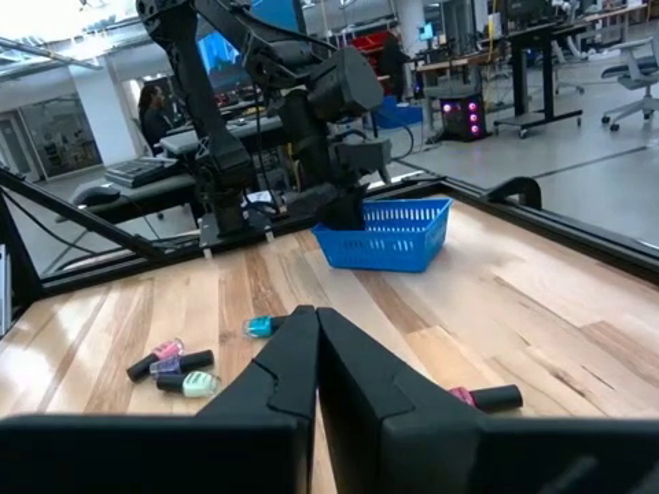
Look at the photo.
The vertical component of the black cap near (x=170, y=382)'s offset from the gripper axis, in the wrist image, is 8 inches down.
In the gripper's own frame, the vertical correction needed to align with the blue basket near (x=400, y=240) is 5 inches down.
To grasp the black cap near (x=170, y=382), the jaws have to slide left.
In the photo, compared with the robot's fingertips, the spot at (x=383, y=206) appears higher.
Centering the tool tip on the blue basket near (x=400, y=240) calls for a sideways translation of 5 inches to the right.
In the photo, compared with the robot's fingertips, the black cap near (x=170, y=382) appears lower.
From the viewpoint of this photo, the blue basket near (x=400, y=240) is 20 inches away.
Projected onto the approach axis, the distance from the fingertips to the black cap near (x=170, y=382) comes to 10 inches.
